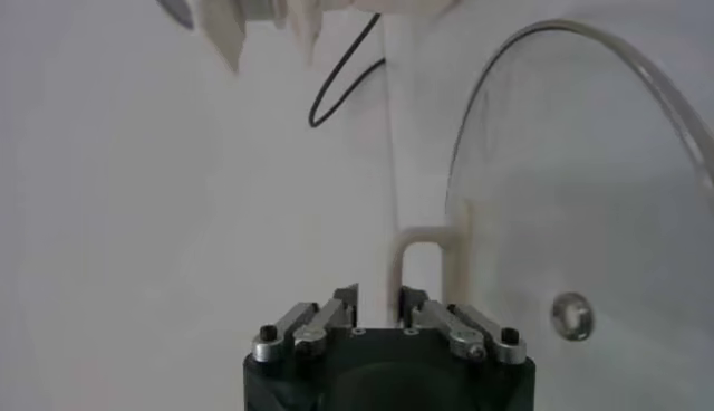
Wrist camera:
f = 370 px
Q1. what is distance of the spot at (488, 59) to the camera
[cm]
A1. 25.3 centimetres

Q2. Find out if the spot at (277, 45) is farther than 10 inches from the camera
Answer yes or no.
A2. Yes

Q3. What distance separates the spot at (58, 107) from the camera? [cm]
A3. 50.8 centimetres

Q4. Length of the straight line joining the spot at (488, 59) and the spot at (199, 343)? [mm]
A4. 516 millimetres

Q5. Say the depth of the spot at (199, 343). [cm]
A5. 53.0 centimetres

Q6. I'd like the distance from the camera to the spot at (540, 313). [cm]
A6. 21.4 centimetres

